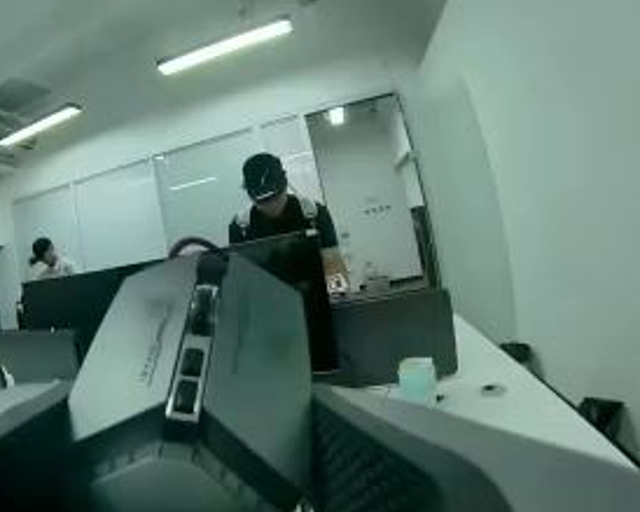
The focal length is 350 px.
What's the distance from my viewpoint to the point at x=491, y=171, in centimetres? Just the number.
237.9

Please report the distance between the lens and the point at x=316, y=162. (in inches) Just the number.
131.2

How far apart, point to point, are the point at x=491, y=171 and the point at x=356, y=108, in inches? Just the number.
62.1

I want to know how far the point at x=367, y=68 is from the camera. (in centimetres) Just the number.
315.8

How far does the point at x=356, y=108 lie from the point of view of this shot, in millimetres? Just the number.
3421

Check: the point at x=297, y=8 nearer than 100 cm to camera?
no

